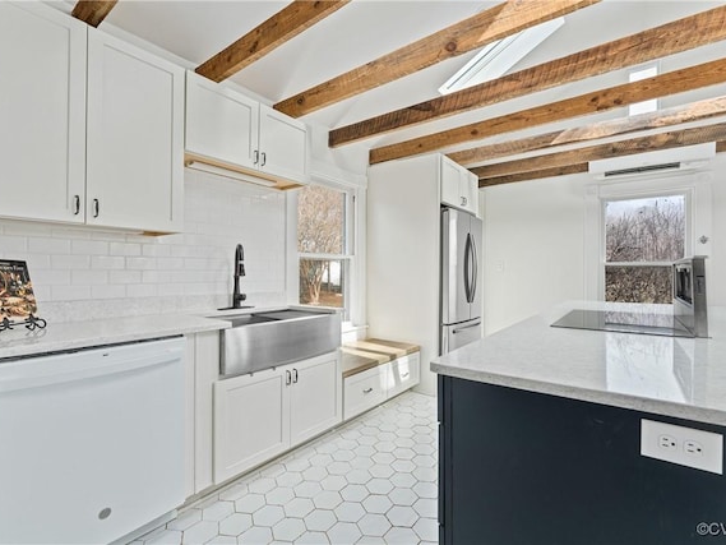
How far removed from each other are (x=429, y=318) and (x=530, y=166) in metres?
2.08

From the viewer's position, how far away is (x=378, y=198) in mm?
3941

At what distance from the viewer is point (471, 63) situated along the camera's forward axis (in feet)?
10.9

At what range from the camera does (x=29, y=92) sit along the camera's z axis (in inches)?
62.4

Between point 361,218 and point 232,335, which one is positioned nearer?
point 232,335

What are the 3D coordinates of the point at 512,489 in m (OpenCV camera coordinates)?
(0.42, 0.62, 1.07)

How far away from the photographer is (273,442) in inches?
88.7

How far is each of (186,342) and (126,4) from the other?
71.3 inches

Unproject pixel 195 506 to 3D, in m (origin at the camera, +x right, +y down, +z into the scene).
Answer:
(-0.85, 1.19, 1.96)

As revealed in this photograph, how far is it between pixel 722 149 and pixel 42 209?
209 inches

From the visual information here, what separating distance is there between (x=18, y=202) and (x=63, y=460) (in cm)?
103

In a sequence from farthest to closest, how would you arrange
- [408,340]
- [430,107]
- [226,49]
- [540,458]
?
[408,340]
[430,107]
[226,49]
[540,458]

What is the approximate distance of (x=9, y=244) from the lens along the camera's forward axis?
1770 mm

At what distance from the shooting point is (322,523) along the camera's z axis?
182cm

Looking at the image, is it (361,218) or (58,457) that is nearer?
(58,457)

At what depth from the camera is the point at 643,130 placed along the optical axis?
311 centimetres

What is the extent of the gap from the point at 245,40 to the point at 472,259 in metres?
2.88

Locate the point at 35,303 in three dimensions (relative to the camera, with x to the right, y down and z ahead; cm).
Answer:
(-141, 13, 166)

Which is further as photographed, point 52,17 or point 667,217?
point 667,217

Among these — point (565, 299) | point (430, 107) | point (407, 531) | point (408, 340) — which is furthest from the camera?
point (565, 299)

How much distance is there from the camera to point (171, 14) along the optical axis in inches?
84.5

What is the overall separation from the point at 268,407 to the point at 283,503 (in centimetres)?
50

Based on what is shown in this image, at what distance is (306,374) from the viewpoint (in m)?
2.47
